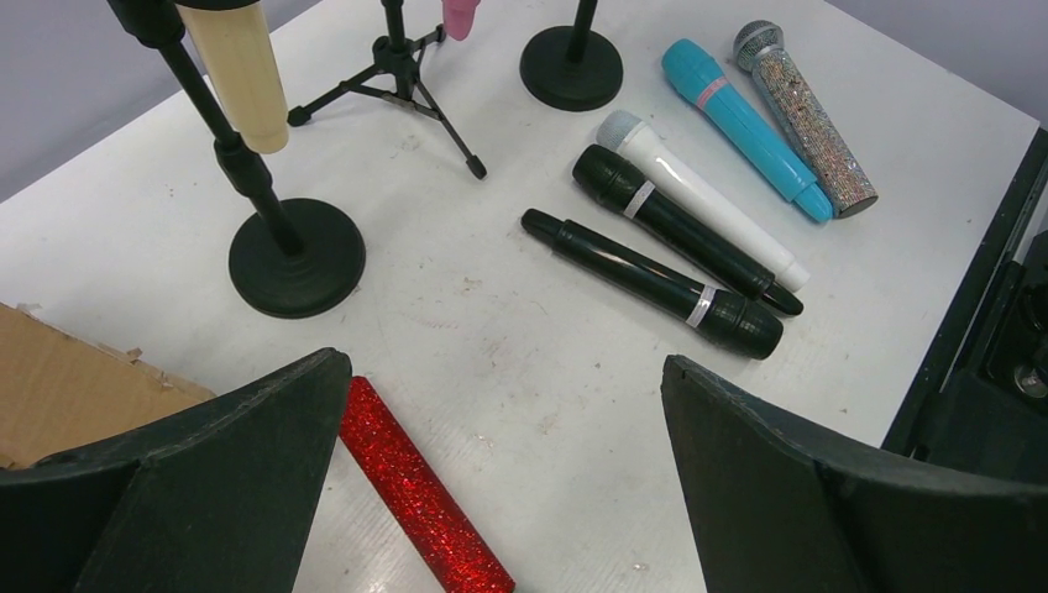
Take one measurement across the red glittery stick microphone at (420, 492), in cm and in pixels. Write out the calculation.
Actual size ≈ 3.8 cm
Edges: (392, 513), (439, 479)
Size in pixels = √((439 − 392)² + (513 − 479)²) = 58 px
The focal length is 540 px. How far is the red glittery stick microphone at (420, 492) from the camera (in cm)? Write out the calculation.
Distance = focal length × actual size ÷ size in pixels = 540 × 3.8 ÷ 58 = 35.4 cm
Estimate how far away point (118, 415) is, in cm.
25.4
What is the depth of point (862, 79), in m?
0.607
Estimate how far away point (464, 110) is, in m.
0.538
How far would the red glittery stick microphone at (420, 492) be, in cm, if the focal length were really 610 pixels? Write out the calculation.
Distance = focal length × actual size ÷ size in pixels = 610 × 3.8 ÷ 58 = 40.0 cm
